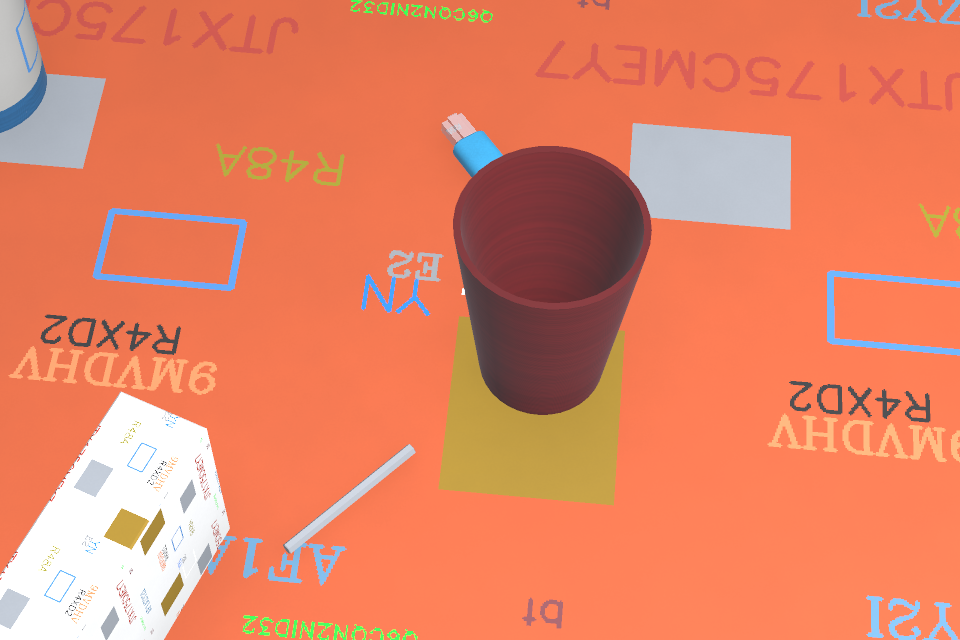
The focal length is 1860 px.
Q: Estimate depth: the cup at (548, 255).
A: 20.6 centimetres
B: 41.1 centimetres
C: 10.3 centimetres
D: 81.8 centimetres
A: D: 81.8 centimetres
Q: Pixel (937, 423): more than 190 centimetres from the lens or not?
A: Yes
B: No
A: B: No
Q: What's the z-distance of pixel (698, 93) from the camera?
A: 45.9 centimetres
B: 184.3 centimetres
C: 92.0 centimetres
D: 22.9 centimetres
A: C: 92.0 centimetres
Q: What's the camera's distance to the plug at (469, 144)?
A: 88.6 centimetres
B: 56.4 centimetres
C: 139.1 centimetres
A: A: 88.6 centimetres
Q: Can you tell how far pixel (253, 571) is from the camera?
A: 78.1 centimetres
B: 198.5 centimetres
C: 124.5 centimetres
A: A: 78.1 centimetres
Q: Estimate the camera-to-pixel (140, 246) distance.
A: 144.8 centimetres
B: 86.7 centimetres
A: B: 86.7 centimetres
